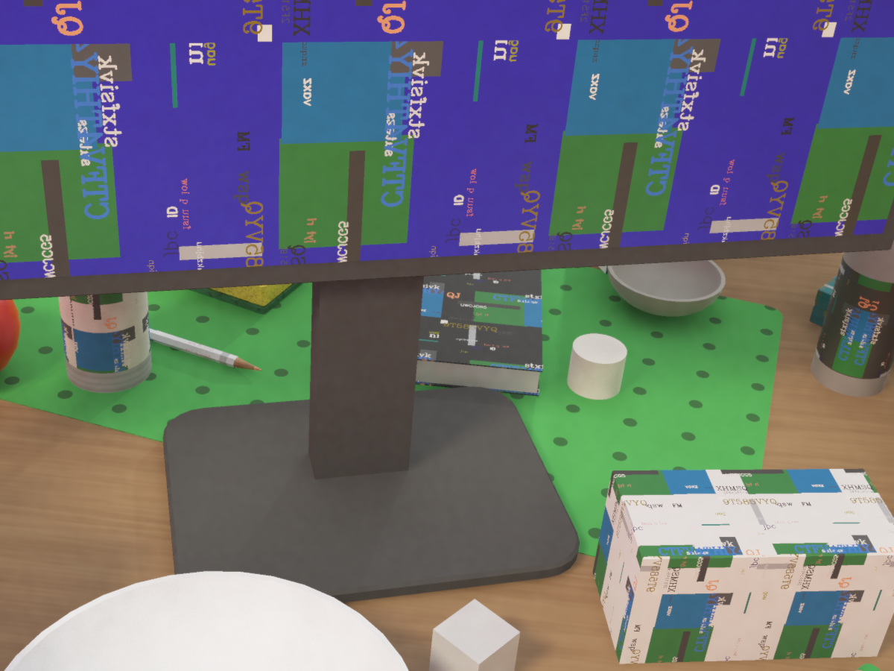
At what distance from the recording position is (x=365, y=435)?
69.2cm

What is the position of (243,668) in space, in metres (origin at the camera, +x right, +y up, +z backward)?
(-0.095, -0.156, -0.573)

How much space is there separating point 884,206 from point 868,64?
9.0 cm

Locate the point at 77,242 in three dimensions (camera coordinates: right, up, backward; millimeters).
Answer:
(-173, 44, -575)

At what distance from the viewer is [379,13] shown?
54.9cm

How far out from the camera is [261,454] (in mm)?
716

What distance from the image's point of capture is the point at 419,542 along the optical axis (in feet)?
2.18

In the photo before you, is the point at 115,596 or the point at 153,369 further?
the point at 153,369

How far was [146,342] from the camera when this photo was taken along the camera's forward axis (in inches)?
30.53

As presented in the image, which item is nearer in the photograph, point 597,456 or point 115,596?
point 115,596

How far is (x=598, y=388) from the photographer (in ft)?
2.63

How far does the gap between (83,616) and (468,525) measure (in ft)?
0.72

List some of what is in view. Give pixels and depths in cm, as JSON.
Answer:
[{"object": "box", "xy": [745, 564], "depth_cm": 58.6}, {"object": "bowl", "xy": [668, 285], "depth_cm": 93.5}]

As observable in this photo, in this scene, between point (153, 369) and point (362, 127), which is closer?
point (362, 127)

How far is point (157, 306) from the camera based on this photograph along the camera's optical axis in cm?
86.1

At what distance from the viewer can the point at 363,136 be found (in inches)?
22.85

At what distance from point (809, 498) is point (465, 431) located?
0.22m
